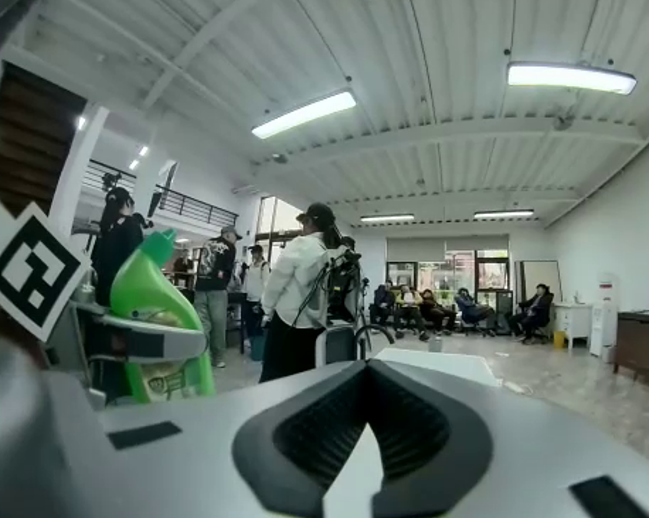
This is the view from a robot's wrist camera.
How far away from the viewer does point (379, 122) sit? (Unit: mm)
2238 millimetres
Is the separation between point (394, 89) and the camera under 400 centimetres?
Yes
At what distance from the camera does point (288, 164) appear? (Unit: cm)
318.9 centimetres
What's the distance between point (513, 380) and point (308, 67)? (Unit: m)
4.048 metres
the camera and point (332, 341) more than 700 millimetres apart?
Yes
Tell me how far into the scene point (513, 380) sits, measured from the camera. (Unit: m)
1.716 metres
